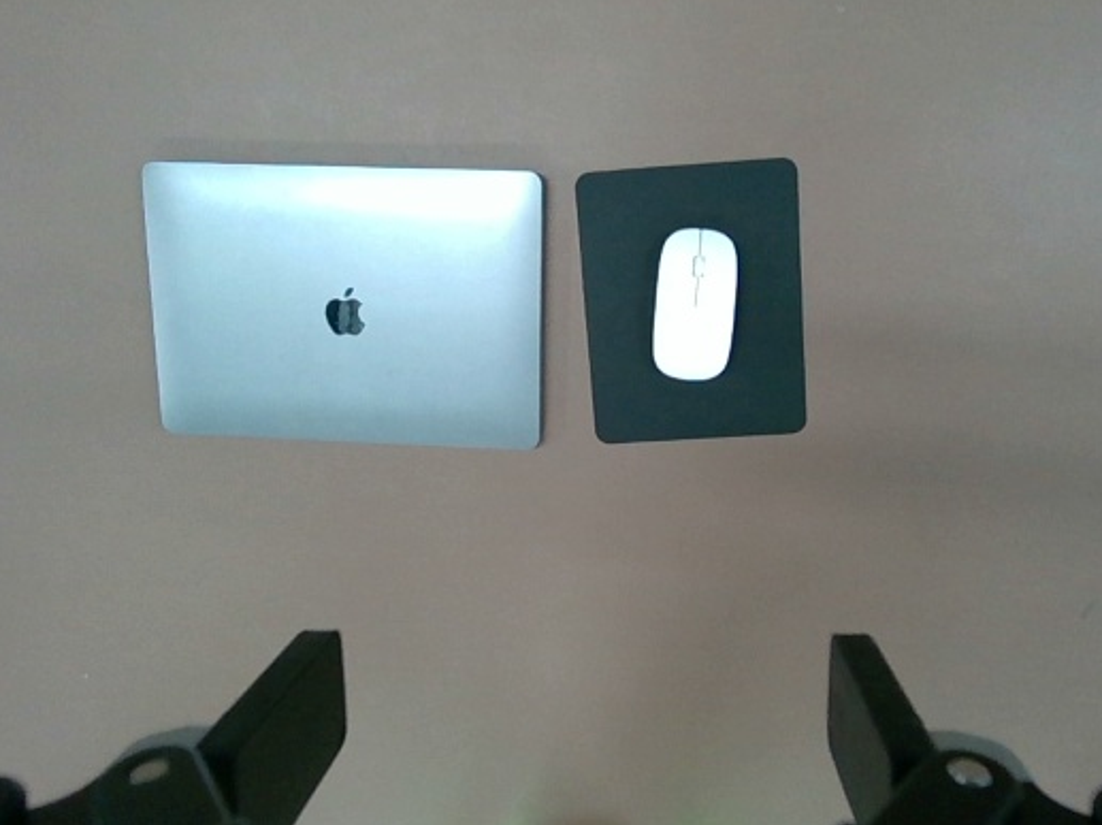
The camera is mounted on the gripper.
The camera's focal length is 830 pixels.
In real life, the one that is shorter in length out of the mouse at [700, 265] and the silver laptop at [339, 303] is the mouse.
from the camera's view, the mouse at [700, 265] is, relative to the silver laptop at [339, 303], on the right.
